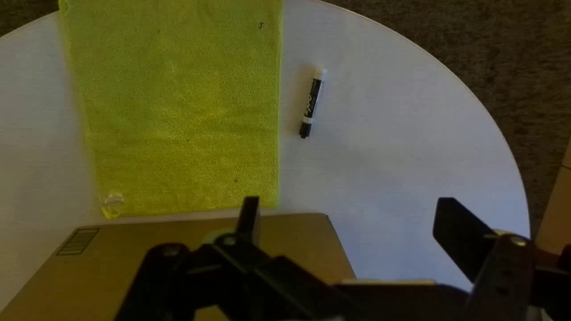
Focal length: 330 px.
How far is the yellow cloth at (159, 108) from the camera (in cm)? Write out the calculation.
Physical size ≈ 31.5 cm
Opposite edges: (81, 108), (278, 108)
Apparent size = 278 - 81 = 197 px
Depth = focal length × physical size / apparent size = 330 × 31.5 / 197 = 52.8 cm
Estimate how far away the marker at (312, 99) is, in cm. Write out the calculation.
Physical size ≈ 12.0 cm
Opposite edges: (302, 137), (321, 68)
Apparent size = √((321 - 302)² + (137 - 68)²) = 72 px
Depth = focal length × physical size / apparent size = 330 × 12.0 / 72 = 55.0 cm
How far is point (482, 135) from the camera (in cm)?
59.6
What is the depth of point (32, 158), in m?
0.549
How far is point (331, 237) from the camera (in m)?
0.563
